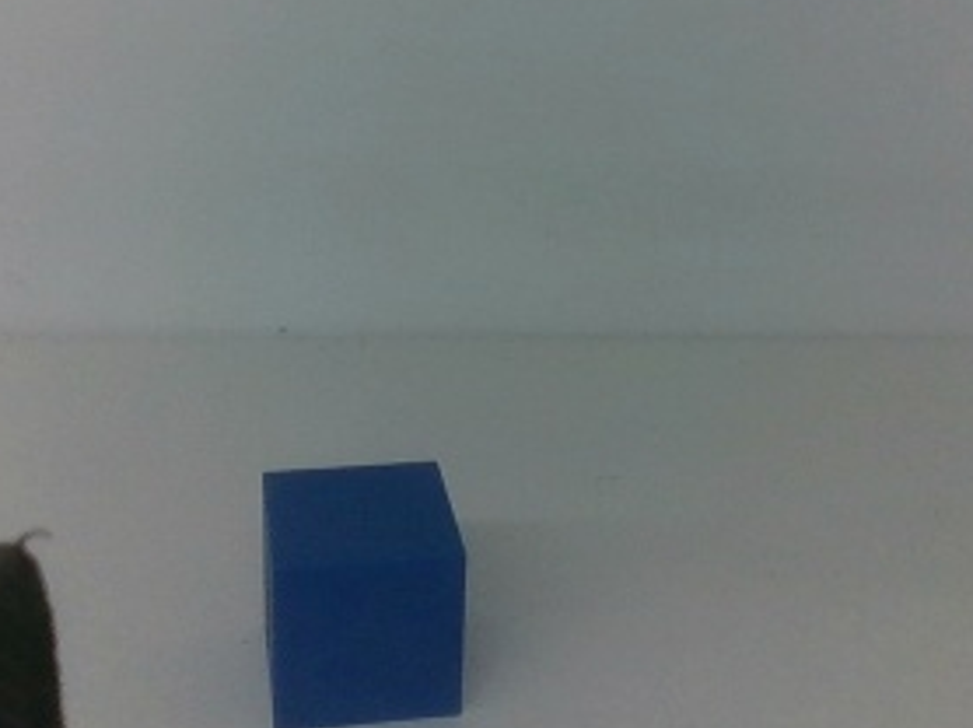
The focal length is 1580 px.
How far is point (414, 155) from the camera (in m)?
0.626
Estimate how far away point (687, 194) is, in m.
0.638
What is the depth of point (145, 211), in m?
0.629
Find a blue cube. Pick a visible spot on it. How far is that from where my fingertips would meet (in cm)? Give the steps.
Where the fingertips would meet: at (538, 651), depth ≈ 11.9 cm
Blue cube: at (358, 519), depth ≈ 42.4 cm
Ahead = object depth - fingertip depth = 42.4 - 11.9 = 30.5 cm
Right of the fingertips ≈ -3.8 cm
Down from the fingertips ≈ 4.4 cm
Straight-line distance = √(ahead² + right² + down²) = √(30.5² + (-3.8)² + 4.4²) = 31.0 cm
